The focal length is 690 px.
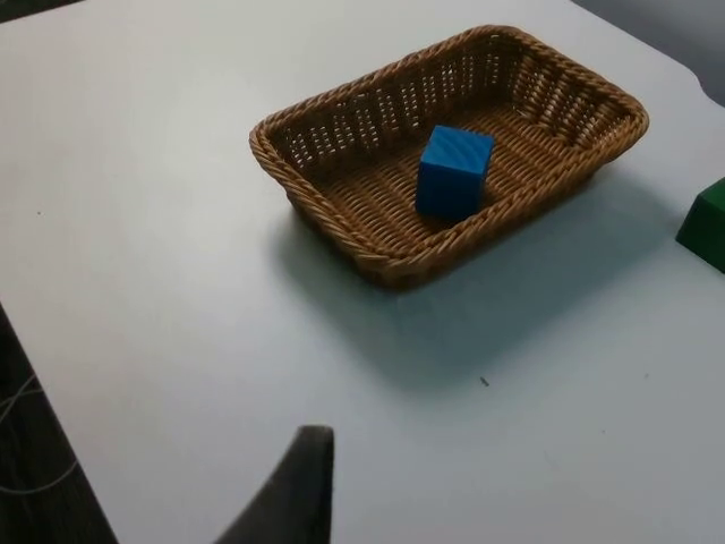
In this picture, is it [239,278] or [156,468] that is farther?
[239,278]

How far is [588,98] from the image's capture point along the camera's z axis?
0.611m

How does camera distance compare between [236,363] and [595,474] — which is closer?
[595,474]

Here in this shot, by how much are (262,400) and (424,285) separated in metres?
0.157

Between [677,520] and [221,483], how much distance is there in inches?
10.86

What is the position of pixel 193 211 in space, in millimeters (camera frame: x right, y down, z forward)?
(-141, -67, 579)

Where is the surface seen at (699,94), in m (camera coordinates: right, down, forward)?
(0.350, -0.204, 0.722)

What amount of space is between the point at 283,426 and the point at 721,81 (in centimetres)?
64.7

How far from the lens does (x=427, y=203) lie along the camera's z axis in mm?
560

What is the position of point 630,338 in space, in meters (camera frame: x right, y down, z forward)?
(0.196, 0.034, 0.507)

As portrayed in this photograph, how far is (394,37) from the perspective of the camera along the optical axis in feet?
2.535

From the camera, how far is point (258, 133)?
0.549 metres

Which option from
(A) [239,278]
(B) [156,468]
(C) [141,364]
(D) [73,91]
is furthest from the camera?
(D) [73,91]

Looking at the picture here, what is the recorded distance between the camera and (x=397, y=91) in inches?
24.31

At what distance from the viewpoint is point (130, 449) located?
43.5cm

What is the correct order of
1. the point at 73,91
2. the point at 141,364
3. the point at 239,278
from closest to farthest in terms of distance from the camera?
1. the point at 141,364
2. the point at 239,278
3. the point at 73,91

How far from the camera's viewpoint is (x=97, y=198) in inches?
22.98

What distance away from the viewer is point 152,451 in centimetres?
43.5

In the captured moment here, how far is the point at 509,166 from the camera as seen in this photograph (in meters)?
0.618

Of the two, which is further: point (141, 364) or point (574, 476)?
point (141, 364)

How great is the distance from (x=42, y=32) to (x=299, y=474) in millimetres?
797

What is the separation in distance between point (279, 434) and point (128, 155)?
1.045 feet

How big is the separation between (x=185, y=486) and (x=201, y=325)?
0.406 feet
